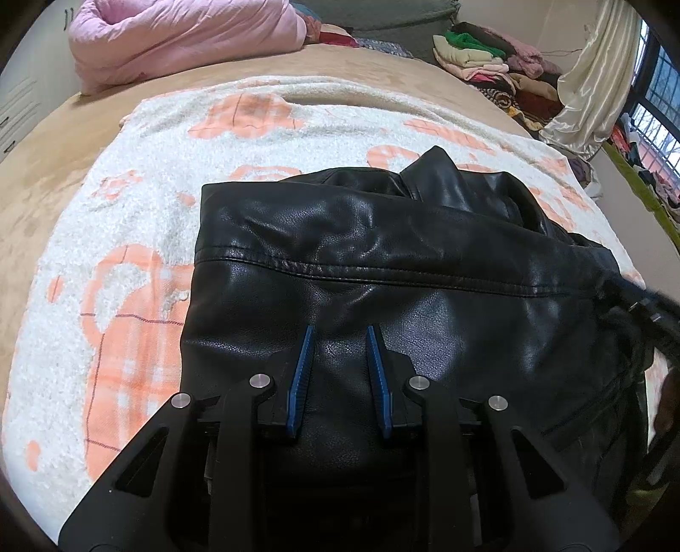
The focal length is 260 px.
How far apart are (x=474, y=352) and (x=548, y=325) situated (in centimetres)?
7.3

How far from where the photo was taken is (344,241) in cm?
12.9

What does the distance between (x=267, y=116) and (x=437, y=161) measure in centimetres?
20.0

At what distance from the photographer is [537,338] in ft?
0.414

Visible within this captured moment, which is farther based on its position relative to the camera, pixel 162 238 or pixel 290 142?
pixel 290 142

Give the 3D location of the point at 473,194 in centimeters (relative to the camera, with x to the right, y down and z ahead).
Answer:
(14.2, -8.1, 24.5)

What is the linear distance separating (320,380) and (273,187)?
11.1 centimetres

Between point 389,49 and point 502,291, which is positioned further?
point 389,49

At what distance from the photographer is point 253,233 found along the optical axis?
0.126 m

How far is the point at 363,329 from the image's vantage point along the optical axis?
11.3 centimetres

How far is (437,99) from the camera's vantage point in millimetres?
555

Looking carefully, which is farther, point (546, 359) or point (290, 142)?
point (290, 142)

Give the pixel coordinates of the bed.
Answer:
[55, 169]

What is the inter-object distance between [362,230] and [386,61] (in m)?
1.157

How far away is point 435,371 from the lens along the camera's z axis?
0.107 metres

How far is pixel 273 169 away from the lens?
0.716 ft

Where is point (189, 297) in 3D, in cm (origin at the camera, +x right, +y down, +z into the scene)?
(-8.7, 1.5, 13.4)

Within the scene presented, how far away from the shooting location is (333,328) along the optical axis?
11.2 centimetres
